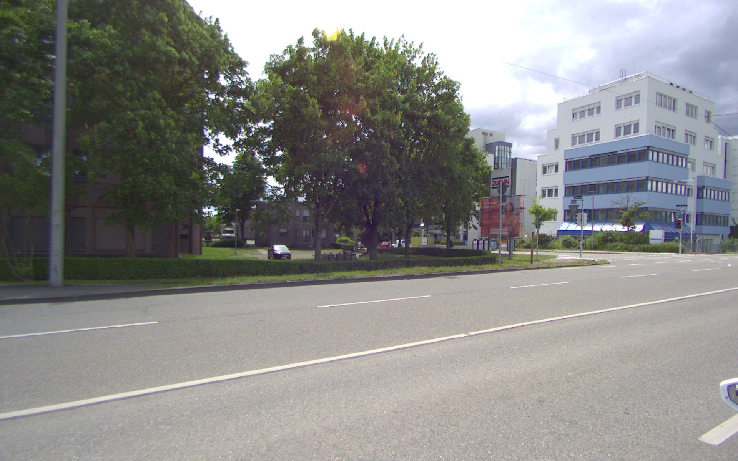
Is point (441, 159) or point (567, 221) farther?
point (567, 221)

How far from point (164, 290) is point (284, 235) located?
45.2m

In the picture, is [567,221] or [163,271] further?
[567,221]

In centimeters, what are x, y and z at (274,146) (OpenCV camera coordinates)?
(-448, -385, 1738)

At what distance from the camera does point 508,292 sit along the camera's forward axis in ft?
31.0

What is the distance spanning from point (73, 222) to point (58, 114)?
41.3ft

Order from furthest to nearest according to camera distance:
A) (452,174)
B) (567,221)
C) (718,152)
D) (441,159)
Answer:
1. (718,152)
2. (567,221)
3. (452,174)
4. (441,159)

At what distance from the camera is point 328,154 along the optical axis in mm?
16351

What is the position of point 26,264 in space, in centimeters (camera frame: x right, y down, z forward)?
(-1113, 98, 1220)

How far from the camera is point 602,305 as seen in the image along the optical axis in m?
7.70

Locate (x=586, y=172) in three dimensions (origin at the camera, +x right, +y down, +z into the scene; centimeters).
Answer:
(3063, -838, 5397)

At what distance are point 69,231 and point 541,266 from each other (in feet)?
80.0

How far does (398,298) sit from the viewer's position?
8.77 meters

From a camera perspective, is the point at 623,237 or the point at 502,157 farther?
the point at 502,157

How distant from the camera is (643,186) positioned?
4757 centimetres

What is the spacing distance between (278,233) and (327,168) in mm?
38553

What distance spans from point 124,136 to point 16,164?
3.02 meters

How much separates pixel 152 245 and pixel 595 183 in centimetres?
5451

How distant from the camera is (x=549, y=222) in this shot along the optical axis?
60.2 meters

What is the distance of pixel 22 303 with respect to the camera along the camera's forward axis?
7.82 m

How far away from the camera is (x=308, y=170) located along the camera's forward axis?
17.6 m

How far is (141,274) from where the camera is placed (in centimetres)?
1449

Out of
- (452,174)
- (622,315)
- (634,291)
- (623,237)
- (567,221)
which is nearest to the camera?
(622,315)
